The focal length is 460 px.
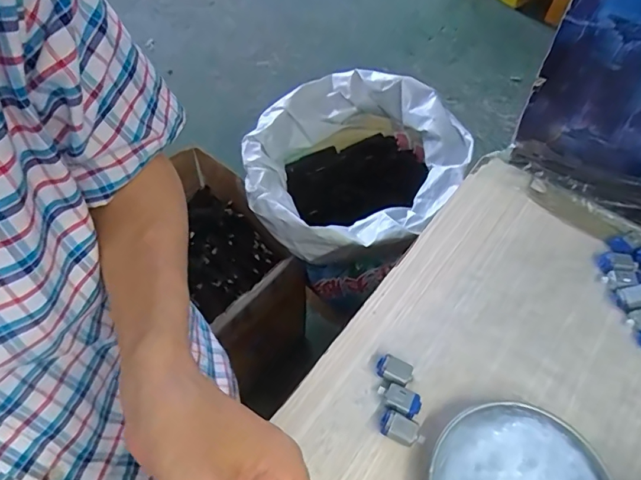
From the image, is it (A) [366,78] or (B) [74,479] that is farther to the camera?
(A) [366,78]

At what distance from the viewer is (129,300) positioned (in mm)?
300

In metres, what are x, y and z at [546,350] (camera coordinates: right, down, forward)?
(0.196, 0.096, 0.403)

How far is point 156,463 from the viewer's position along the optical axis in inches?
8.91

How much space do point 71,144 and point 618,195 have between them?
0.497m

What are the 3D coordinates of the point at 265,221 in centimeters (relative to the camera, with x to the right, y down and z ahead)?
(-8.2, -2.8, 68.7)

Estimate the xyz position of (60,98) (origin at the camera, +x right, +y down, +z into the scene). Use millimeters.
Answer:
(-148, -81, 265)

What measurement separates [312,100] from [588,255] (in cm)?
54.3

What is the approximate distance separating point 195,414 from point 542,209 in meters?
0.411

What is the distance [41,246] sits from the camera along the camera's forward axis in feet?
0.903

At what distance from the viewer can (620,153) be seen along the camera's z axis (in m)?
0.450

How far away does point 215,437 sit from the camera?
0.764 ft

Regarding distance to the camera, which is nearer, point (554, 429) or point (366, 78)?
point (554, 429)

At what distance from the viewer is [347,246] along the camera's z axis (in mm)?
625

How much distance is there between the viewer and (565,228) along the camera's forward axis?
1.572ft

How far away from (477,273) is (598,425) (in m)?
0.155

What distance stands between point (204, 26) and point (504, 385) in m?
1.961

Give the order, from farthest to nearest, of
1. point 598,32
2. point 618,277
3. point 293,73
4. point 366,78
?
point 293,73
point 366,78
point 618,277
point 598,32

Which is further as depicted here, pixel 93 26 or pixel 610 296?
pixel 610 296

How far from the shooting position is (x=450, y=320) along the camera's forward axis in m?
0.417

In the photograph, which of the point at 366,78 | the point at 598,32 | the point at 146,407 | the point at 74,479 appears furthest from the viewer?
the point at 366,78

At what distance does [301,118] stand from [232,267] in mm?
304

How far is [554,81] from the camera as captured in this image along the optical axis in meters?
0.432
